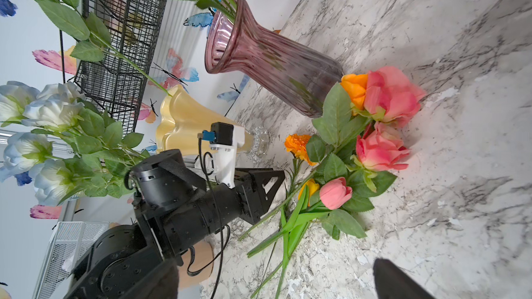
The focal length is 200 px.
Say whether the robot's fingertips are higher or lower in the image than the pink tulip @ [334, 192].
Lower.
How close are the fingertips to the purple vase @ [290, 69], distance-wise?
About 0.267 m.
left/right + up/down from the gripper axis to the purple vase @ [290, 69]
Right: 0.026 m; up: 0.063 m.
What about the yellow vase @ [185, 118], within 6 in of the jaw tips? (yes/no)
No.
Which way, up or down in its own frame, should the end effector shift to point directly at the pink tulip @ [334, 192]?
Down.
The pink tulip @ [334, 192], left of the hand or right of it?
Right.
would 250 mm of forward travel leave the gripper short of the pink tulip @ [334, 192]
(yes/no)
No.
